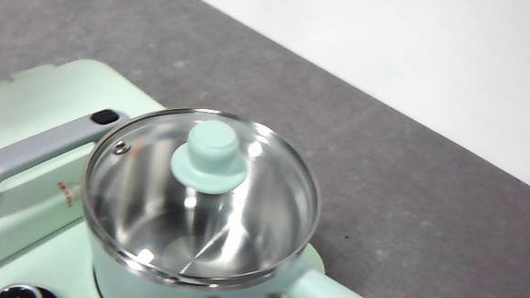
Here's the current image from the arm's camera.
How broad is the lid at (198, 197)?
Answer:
155 mm.
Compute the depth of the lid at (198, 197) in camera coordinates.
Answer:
259 mm.
